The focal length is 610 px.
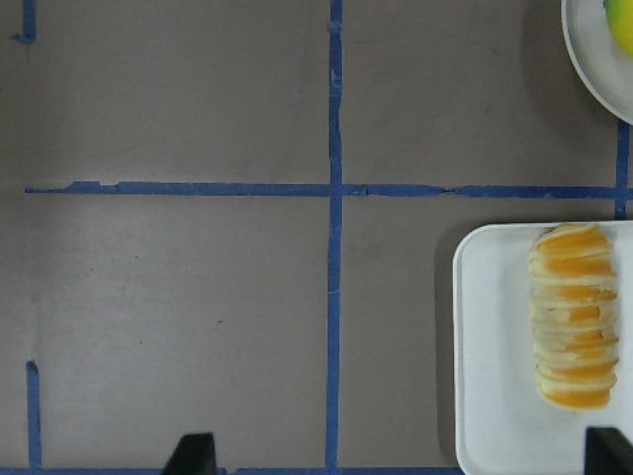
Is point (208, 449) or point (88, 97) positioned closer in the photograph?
point (208, 449)

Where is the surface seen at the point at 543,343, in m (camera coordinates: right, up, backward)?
(0.180, -0.084, -0.474)

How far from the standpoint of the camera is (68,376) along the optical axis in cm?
51.3

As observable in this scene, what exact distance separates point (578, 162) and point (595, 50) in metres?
0.090

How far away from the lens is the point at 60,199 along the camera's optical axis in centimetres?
50.0

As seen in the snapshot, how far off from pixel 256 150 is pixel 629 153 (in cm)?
30.7

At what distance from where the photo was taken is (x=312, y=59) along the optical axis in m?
0.486

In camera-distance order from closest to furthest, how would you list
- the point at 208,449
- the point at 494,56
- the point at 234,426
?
the point at 208,449
the point at 494,56
the point at 234,426

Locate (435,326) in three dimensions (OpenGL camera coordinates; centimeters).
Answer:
(9.9, -7.5, -50.3)

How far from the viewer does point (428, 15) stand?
1.577 ft

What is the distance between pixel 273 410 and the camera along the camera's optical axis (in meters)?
0.512

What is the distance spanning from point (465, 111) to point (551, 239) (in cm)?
12.3

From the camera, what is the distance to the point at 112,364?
0.511 m

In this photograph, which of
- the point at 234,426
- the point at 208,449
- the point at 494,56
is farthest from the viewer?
the point at 234,426

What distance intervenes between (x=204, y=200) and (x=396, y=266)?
0.166 metres

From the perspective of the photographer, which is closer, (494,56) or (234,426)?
(494,56)

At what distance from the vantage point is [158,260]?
50.3 cm

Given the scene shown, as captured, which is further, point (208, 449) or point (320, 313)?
point (320, 313)

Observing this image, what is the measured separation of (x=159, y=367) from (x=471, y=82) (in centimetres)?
34.6

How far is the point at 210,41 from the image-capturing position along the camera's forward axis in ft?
1.597

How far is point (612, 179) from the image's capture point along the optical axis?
48.9cm

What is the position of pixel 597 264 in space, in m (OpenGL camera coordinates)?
(0.217, -0.021, -0.459)

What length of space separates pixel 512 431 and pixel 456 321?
0.109 meters
